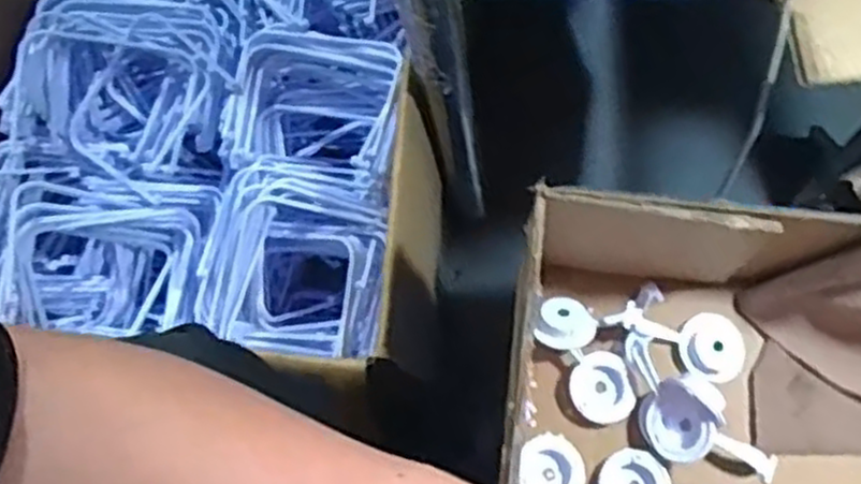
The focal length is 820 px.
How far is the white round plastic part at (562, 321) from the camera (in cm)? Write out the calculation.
Opposite edges: (534, 325), (598, 325)
Physical size: about 4.0 cm
Size in pixels = 598 - 534 = 64 px
Depth = focal length * physical size / size in pixels = 820 * 4.0 / 64 = 51.2 cm
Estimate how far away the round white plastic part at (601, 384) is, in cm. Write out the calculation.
Opposite edges: (601, 350), (601, 426)
Physical size: about 4.7 cm
Size in pixels = 426 - 350 = 76 px
Depth = focal length * physical size / size in pixels = 820 * 4.7 / 76 = 50.7 cm
